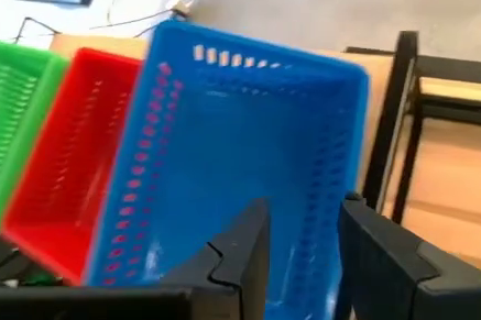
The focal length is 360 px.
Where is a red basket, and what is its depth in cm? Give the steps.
Location: (61, 189)
Endpoints: (39, 261), (97, 51)
Size in the image = sqrt((97 - 39)**2 + (261 - 51)**2) = 218 px
Actual size ~ 16.1 cm
Distance = focal length * actual size / size in the image = 360 * 16.1 / 218 = 26.6 cm
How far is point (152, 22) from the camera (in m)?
1.817
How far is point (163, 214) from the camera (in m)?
0.222
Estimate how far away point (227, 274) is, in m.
0.061
